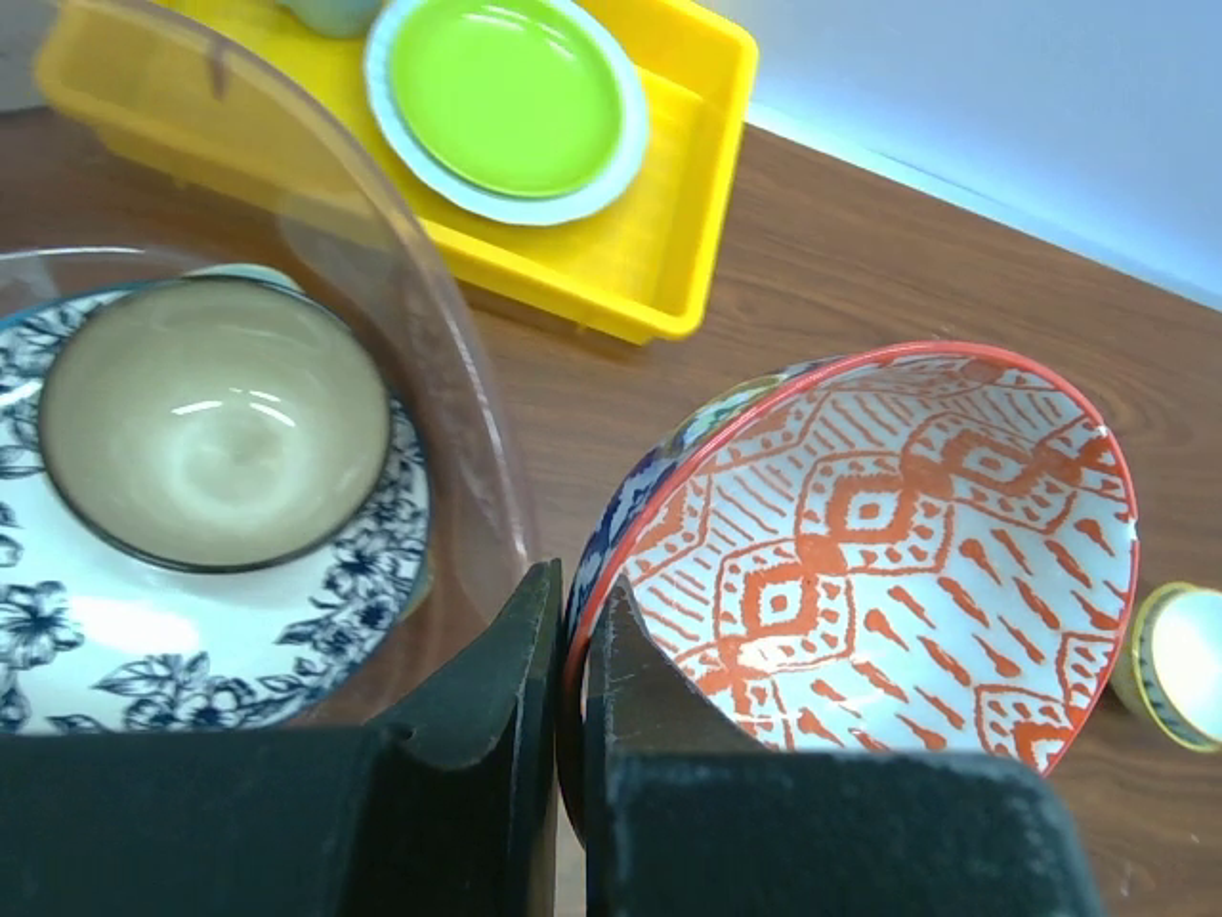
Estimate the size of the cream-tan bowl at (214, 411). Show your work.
True span ~ 12.4 cm
Opposite edges: (214, 276), (214, 570)
Apparent span = 570 - 276 = 294 px
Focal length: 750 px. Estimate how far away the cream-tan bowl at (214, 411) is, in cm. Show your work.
Depth = focal length * true span / apparent span = 750 * 12.4 / 294 = 31.6 cm
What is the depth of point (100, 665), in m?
0.309
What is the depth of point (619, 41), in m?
0.534
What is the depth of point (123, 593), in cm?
32.2
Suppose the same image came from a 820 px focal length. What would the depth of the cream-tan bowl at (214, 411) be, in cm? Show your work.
Depth = focal length * true span / apparent span = 820 * 12.4 / 294 = 34.6 cm
